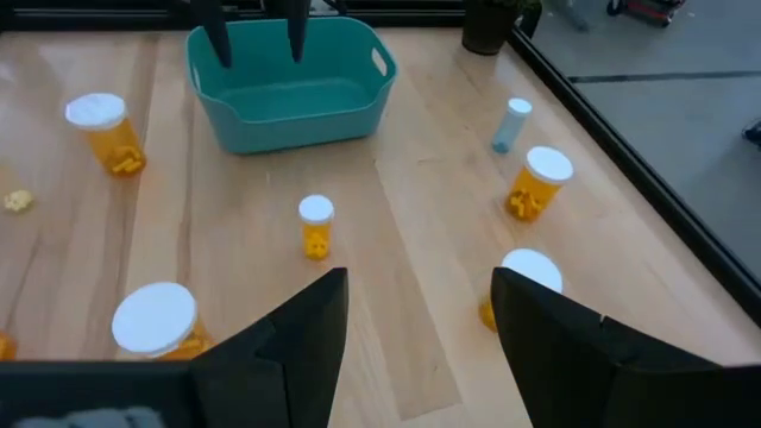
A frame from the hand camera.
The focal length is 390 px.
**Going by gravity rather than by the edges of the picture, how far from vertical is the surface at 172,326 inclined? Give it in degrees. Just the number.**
89

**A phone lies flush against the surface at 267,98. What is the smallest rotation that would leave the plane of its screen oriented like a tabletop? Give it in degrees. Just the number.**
6

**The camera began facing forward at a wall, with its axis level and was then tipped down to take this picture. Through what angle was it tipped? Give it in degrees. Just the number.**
51

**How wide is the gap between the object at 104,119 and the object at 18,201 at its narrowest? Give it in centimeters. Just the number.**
5.8

